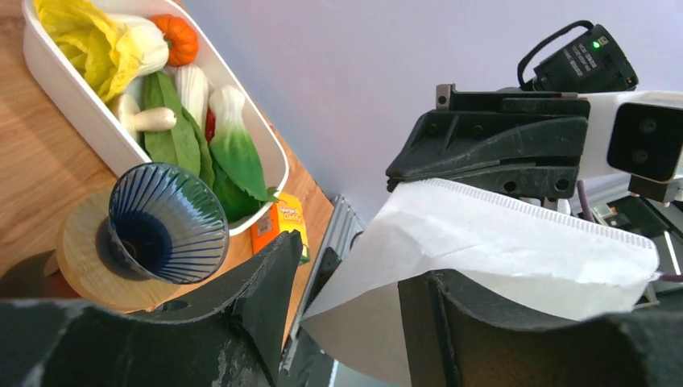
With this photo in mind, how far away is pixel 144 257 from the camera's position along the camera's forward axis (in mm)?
296

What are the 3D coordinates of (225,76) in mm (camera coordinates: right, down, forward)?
(-214, -211, 605)

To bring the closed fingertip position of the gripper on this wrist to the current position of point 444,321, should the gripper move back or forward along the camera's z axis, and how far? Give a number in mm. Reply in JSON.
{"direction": "back", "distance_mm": 72}

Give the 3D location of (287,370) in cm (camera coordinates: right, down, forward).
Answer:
(-9.6, 27.3, 54.6)

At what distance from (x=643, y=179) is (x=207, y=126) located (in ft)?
1.833

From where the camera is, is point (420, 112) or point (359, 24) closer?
point (359, 24)

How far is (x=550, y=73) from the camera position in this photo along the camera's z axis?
0.894ft

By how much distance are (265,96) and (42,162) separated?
0.544 meters

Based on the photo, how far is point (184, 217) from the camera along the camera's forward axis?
297 millimetres

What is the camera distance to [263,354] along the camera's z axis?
9.3cm

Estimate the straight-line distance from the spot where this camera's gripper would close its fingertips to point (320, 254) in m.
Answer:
0.628

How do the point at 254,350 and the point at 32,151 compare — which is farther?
the point at 32,151

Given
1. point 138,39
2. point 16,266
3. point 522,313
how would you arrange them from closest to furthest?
point 522,313, point 16,266, point 138,39

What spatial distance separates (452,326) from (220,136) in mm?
520

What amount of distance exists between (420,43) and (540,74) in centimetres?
51.9

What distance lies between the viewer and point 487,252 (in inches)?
5.39

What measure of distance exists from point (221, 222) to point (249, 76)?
2.105 feet

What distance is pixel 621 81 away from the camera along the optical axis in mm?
249

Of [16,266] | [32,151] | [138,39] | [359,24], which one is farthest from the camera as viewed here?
[359,24]

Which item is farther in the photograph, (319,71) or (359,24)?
(319,71)

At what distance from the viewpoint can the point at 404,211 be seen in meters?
0.164

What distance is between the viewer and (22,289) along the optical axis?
30.3 centimetres

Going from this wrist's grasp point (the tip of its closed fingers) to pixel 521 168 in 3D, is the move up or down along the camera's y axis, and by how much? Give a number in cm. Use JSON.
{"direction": "up", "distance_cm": 3.5}

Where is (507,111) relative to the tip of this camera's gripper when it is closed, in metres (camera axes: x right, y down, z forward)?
(0.104, -0.073, 0.075)

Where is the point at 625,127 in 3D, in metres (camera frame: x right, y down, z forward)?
(0.169, -0.042, 0.209)

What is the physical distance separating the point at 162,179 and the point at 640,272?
296mm

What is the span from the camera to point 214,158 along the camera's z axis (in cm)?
49.1
